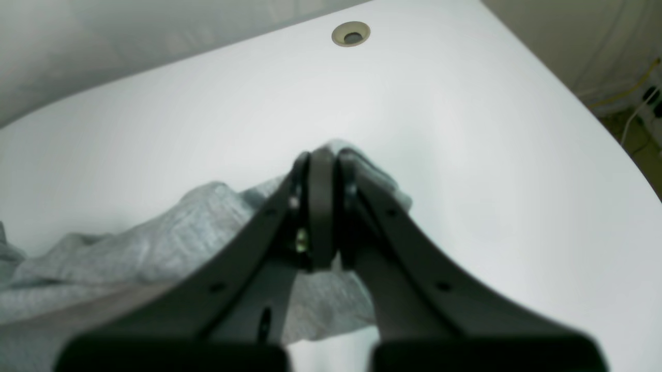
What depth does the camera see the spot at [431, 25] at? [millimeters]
466mm.
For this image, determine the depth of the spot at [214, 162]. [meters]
0.392m.
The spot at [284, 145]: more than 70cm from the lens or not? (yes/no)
No.
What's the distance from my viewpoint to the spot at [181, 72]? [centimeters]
50.6cm.
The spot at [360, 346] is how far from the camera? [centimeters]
25.1cm.
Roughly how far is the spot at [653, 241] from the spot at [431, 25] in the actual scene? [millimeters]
404mm.
